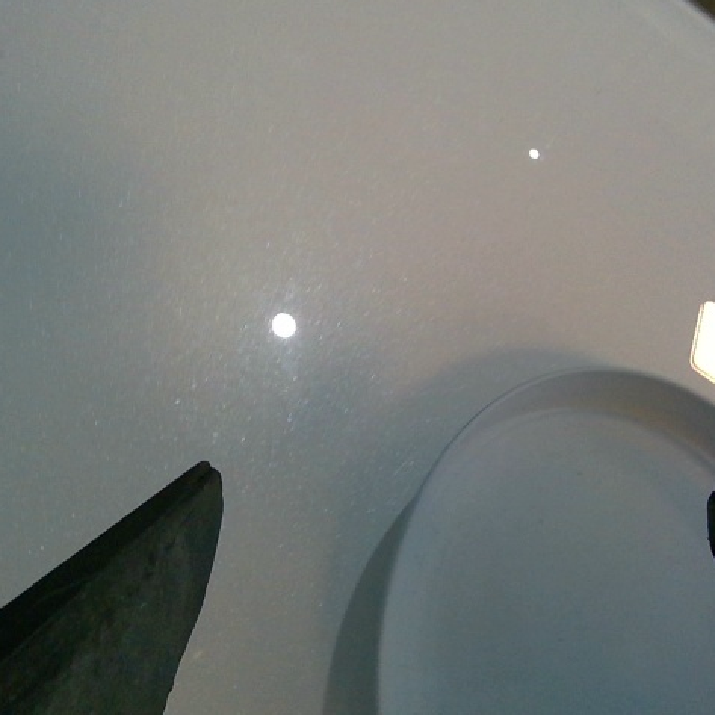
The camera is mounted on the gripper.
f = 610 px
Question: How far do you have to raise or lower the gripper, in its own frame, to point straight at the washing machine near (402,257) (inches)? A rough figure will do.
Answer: Down by 1 inch.

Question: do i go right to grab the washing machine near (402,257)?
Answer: No.

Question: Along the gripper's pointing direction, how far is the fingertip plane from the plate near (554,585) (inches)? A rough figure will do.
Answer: 3 inches.

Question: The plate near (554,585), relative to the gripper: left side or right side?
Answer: Right.

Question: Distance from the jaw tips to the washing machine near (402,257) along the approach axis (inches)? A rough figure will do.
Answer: 7 inches.

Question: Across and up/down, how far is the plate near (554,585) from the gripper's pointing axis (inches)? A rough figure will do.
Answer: Shift 2 inches right and 5 inches down.

